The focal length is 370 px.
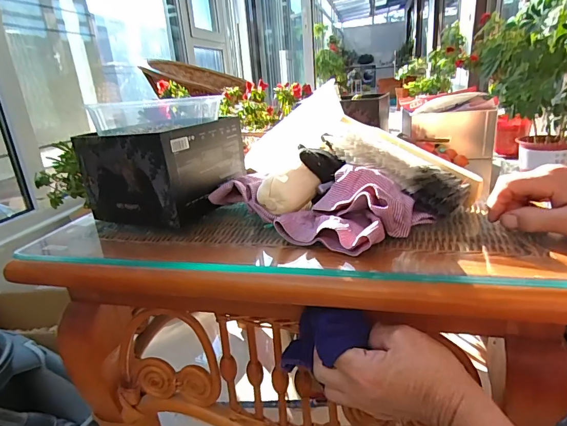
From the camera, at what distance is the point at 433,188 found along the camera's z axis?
0.398 metres

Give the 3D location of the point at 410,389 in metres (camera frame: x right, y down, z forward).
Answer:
(0.096, 0.134, 0.284)

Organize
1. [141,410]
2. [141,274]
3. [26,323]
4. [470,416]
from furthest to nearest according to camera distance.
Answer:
[26,323], [141,410], [141,274], [470,416]

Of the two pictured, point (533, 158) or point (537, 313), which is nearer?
point (537, 313)

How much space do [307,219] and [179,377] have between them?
0.248 m

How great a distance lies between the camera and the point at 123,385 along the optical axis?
47.3 centimetres

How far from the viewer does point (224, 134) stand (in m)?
0.487

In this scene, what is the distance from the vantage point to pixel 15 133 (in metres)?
1.357

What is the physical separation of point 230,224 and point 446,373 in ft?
0.919

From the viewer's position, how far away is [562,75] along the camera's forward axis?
6.035 feet

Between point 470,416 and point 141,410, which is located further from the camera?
point 141,410

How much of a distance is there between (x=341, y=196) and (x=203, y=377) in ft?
0.875

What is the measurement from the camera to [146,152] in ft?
1.335

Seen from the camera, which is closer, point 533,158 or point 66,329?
point 66,329

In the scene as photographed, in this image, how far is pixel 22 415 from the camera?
59.6cm

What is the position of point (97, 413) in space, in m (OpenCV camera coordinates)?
(-0.249, 0.269, 0.501)

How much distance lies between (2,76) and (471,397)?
1677 mm

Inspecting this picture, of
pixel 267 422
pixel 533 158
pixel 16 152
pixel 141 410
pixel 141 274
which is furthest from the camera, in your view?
pixel 533 158

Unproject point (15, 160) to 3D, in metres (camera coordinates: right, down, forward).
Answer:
(-1.002, -0.197, 1.401)

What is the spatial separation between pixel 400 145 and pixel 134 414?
1.602 ft

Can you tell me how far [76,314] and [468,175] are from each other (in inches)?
19.56

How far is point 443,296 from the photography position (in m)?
0.299

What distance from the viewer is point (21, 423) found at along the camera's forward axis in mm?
591
